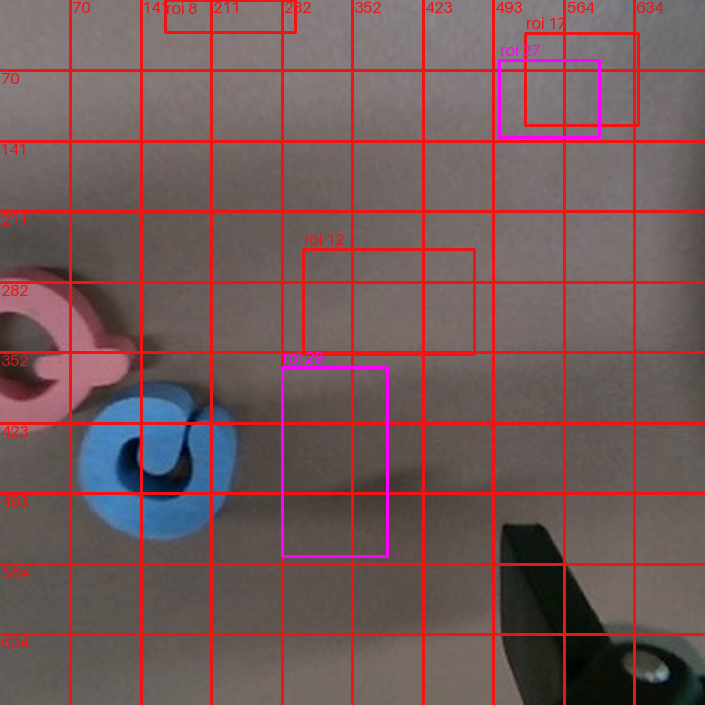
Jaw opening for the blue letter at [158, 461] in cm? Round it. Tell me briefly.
The breadth of the blue letter at [158, 461] is about 3 centimetres.
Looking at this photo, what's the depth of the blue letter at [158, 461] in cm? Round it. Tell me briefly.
The blue letter at [158, 461] has a depth from the camera of 18 centimetres.
